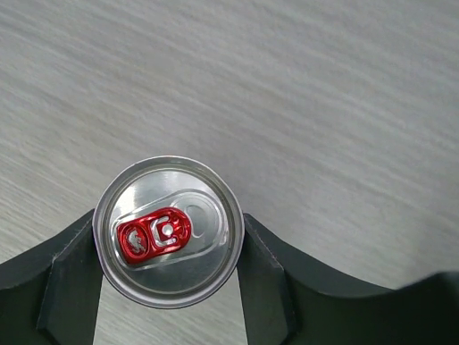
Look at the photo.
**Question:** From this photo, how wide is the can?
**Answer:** roughly 5.0 cm

